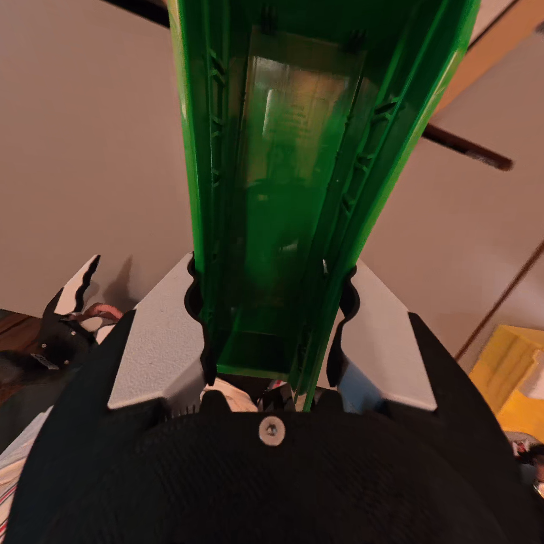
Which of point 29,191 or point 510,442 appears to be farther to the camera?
point 510,442

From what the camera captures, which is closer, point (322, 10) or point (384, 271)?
point (322, 10)

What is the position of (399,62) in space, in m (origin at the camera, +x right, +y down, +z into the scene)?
(0.061, -0.101, 0.110)

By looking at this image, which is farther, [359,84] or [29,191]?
[29,191]

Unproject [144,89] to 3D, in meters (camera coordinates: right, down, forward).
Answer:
(-0.203, -0.292, 0.365)

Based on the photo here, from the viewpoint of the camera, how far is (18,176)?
0.405 metres

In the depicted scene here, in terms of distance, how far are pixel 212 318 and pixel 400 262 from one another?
0.437 meters

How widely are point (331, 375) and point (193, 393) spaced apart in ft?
0.151

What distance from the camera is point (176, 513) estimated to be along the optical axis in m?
0.039

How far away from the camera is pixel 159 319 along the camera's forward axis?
82mm

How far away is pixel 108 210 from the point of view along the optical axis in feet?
1.408

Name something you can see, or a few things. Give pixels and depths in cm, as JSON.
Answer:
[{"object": "single green bin", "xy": [294, 147], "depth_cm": 16.4}]

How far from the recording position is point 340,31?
131mm

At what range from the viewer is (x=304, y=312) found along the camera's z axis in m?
0.190

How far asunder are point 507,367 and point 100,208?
905 mm

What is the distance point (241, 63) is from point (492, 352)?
74.3 centimetres

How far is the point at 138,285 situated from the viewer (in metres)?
0.483

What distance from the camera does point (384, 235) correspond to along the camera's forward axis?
0.456m
